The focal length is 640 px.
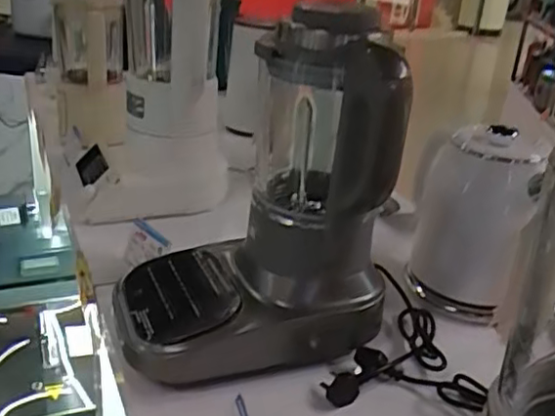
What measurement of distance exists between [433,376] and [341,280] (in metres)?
0.15

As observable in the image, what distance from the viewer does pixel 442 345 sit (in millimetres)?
794

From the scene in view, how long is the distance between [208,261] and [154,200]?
34.7 cm

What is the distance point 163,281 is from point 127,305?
0.08m

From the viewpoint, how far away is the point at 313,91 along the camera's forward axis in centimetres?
63.8

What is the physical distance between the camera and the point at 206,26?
91.2cm

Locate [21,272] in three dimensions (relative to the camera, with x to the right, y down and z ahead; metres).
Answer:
(-0.579, 0.147, 1.449)

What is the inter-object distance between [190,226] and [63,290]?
0.58 meters

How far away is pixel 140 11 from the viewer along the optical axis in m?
0.95

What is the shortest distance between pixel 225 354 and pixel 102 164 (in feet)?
1.69

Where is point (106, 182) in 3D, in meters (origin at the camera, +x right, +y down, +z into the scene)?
(-0.263, -0.040, 0.990)

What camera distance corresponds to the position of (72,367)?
111.2 cm

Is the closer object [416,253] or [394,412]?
[394,412]

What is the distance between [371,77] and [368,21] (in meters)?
0.06

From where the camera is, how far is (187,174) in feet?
3.40

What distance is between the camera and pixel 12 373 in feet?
4.36

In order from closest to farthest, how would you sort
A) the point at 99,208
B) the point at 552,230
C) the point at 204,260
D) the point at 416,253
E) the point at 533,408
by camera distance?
the point at 552,230 < the point at 533,408 < the point at 204,260 < the point at 416,253 < the point at 99,208

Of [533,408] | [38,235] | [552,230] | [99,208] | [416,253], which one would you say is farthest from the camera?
[38,235]

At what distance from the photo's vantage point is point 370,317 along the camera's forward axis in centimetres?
72.4

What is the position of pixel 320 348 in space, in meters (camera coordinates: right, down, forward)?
(0.046, 0.153, 0.699)

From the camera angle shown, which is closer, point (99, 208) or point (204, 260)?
point (204, 260)

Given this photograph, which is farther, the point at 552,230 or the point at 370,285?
the point at 370,285

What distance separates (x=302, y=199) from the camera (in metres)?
0.70
